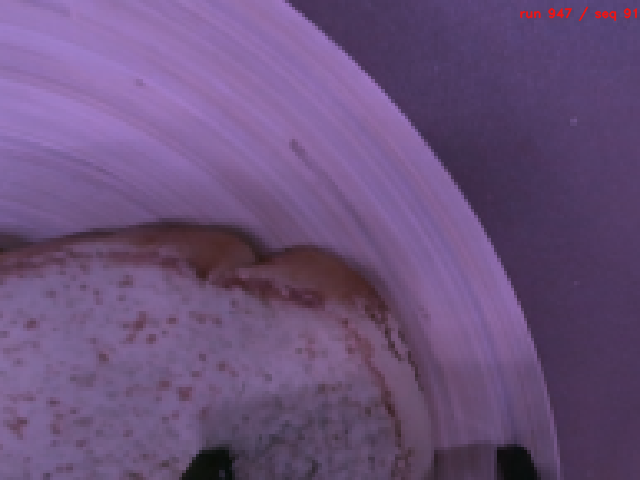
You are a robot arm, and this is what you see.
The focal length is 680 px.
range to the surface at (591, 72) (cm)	17.0
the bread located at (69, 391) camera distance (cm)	16.1
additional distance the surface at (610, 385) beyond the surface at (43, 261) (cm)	2.9
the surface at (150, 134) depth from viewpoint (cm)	15.7
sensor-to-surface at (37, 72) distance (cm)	15.6
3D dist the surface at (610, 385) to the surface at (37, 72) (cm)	16.6
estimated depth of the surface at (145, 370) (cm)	15.6
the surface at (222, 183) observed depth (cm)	15.8
